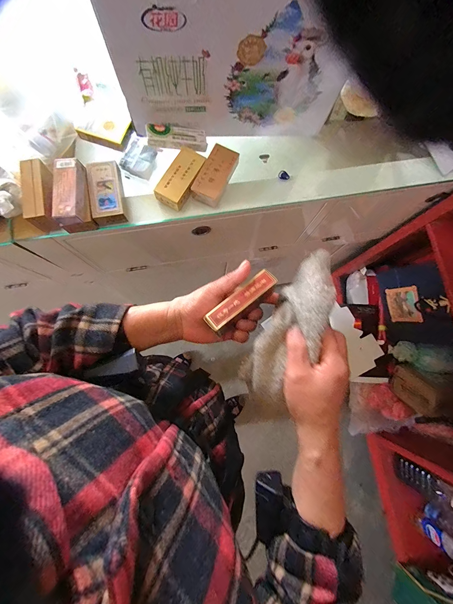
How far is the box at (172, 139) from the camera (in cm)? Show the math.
Endpoints: (146, 134), (206, 141)
Real span ≈ 11.1 cm
Span in pixels = √((206 − 146)² + (141 − 134)²) = 60 px
Focal length ≈ 260 px
Distance = focal length × real span ÷ span in pixels = 260 × 11.1 ÷ 60 = 48.1 cm
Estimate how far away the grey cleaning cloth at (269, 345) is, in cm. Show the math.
Endpoints: (330, 257), (253, 399)
Real span ≈ 19.5 cm
Span in pixels = √((330 − 253)² + (399 − 257)²) = 162 px
Distance = focal length × real span ÷ span in pixels = 260 × 19.5 ÷ 162 = 31.3 cm
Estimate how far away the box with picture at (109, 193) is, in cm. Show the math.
Endpoints: (101, 162), (110, 225)
Real span ≈ 11.2 cm
Span in pixels = √((110 − 101)² + (225 − 162)²) = 64 px
Distance = focal length × real span ÷ span in pixels = 260 × 11.2 ÷ 64 = 45.5 cm
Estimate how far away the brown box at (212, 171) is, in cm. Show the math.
Endpoints: (228, 148), (201, 202)
Real span ≈ 10.9 cm
Span in pixels = √((228 − 201)² + (202 − 148)²) = 60 px
Distance = focal length × real span ÷ span in pixels = 260 × 10.9 ÷ 60 = 47.2 cm
